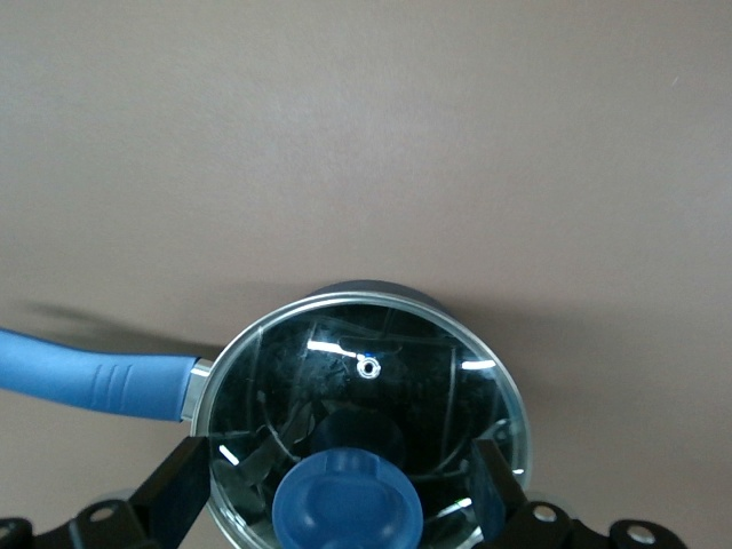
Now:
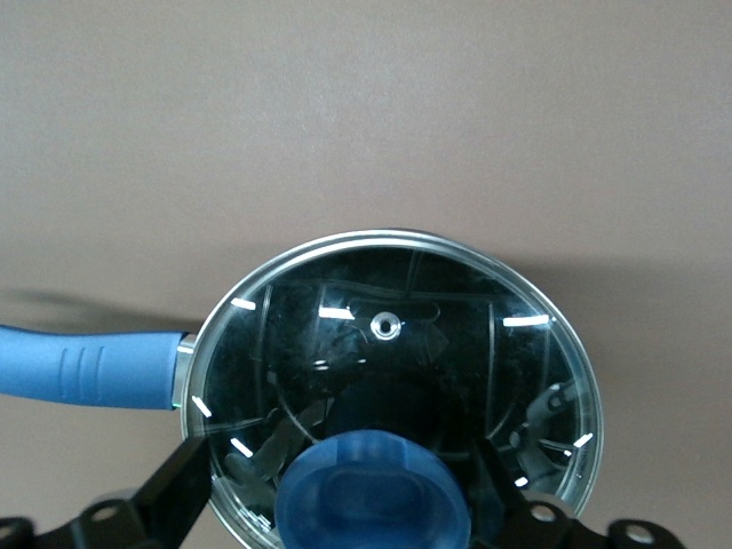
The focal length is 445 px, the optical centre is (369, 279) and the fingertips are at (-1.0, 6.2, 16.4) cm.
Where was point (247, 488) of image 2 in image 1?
[230, 491]
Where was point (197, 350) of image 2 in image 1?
[212, 374]
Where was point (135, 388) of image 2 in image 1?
[152, 401]
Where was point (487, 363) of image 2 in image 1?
[446, 401]
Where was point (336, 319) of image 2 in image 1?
[326, 353]
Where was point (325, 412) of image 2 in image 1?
[307, 431]
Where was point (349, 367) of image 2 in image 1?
[337, 397]
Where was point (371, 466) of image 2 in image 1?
[350, 477]
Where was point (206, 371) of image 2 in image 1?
[216, 391]
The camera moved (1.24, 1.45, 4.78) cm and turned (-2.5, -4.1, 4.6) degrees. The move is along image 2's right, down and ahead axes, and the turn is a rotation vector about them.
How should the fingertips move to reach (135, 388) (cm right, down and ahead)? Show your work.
Match in image 1: (152, 401)
Lens distortion: small
Without the rotation = (152, 401) rotated by (2.5, 4.1, -4.6) degrees = (201, 392)
Shift in x = 201 - 135 = 66 px
Pixels from centre = 201 - 369 = -168 px
Depth = (focal length × move right - pixels from centre × move ahead) / shift = (445 × 1.24 - (-168) × 4.78) / 66 = (551.8 - (-803.04)) / 66 = 1354.84 / 66 = 20.5 cm
Right of the camera ≈ -10.9 cm
Down from the camera ≈ 5.1 cm
From the fingertips = (right, down, depth) - fingertips = (-10.9, 5.1, 20.5) - (-1.0, 6.2, 16.4) = (-9.9, -1.1, 4.1) cm
Between the fingers? no
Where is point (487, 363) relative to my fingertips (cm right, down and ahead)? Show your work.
Match in image 1: (446, 401)
Lens distortion: small, but the point shifts too little to triangulate reliably
Estimated depth ≈ 17.3 cm
Right of the camera = (x - centre x) × depth / focal length = (487 - 369) × 17.3 / 445 = 4.6 cm
Down from the camera = (y - centre y) × depth / focal length = (363 - 279) × 17.3 / 445 = 3.3 cm
From the fingertips = (right, down, depth) - fingertips = (4.6, 3.3, 17.3) - (-1.0, 6.2, 16.4) = (5.6, -2.9, 0.9) cm
Between the fingers? no
